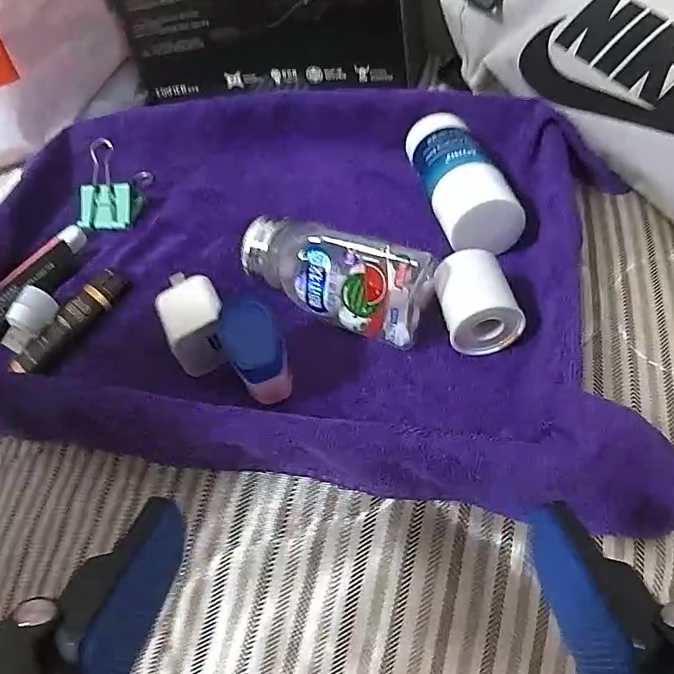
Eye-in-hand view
How wide is the blue oval cap located at (250,333), so I know how far to open the claw (centimeters)? A rough figure will do.
=> Close to 2 centimetres.
how wide the white cap located at (484,318) is (centimeters)? A rough figure will do.
=> Looks like 3 centimetres.
How far does the white cap located at (484,318) extend at its longest (centimeters)? A rough figure will do.
=> Best guess, 4 centimetres.
Depth reading at the blue oval cap located at (250,333) (centimeters)? A rough figure will do.
=> Estimated at 19 centimetres.
What's the distance between the white charger located at (187,310) and the white cap located at (484,318) (centimeters)? A rough figure will do.
=> I get 12 centimetres.
